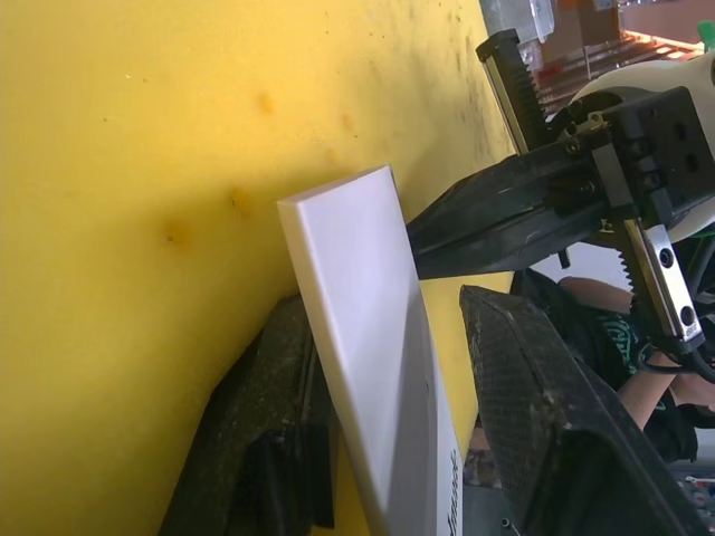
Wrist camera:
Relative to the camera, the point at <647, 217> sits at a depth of five inches.
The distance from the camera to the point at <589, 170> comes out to five inches.
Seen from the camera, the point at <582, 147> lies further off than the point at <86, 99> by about three inches.
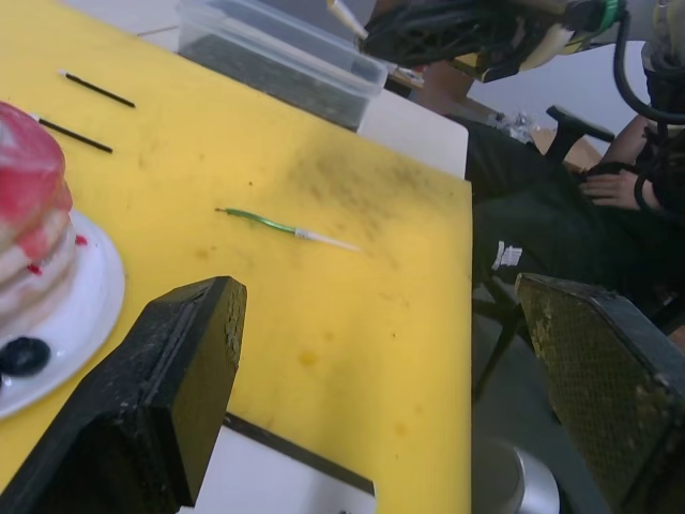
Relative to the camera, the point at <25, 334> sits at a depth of five inches.
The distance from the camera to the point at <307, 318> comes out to eight inches.
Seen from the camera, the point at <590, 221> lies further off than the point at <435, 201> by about twenty-one inches.
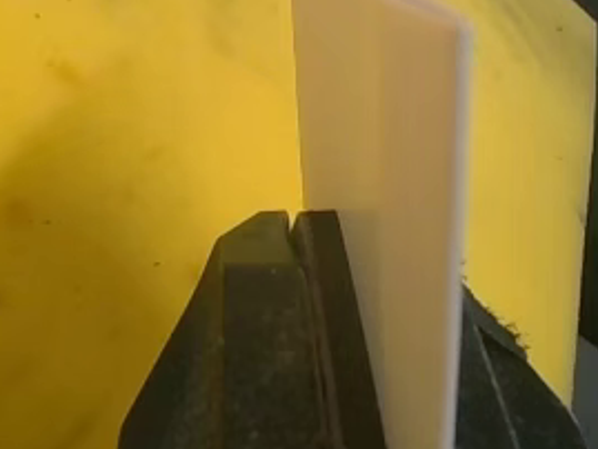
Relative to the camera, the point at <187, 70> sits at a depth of six inches.
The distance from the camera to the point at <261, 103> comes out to seven inches.
